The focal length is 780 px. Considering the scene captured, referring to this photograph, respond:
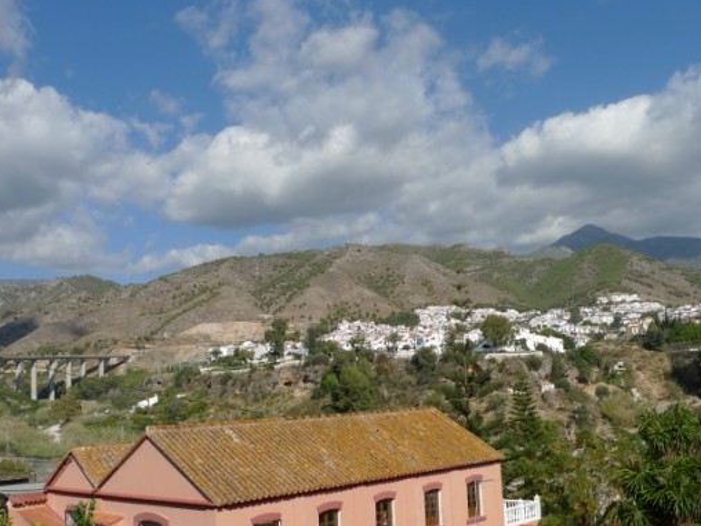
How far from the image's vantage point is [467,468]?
58.6 ft

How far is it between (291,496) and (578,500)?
10.1m

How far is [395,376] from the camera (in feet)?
229

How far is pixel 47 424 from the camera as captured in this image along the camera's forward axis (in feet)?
224

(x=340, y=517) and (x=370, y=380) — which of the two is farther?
(x=370, y=380)

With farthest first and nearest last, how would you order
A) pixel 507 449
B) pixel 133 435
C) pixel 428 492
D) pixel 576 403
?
pixel 576 403, pixel 133 435, pixel 507 449, pixel 428 492

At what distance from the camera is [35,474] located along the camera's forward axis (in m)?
34.2

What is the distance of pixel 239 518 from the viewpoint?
13.6 m

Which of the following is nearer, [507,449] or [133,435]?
[507,449]

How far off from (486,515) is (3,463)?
27528mm

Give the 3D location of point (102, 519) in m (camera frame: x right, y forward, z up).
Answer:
(-4.95, 15.50, -5.16)

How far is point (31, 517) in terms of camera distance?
667 inches

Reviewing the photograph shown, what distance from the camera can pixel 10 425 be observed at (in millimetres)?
57402

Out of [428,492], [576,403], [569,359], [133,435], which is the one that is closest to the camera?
[428,492]

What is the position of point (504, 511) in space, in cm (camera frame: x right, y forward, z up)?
(382, 1874, -617)

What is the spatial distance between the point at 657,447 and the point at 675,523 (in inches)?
60.9

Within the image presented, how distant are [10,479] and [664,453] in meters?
27.2

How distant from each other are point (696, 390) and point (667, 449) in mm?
64673

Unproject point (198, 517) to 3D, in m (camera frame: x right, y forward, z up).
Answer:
(-2.71, 13.69, -4.53)

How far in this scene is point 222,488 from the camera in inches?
540

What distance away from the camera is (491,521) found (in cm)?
1824

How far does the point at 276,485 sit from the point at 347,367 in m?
54.3

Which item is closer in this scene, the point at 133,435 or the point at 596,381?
the point at 133,435
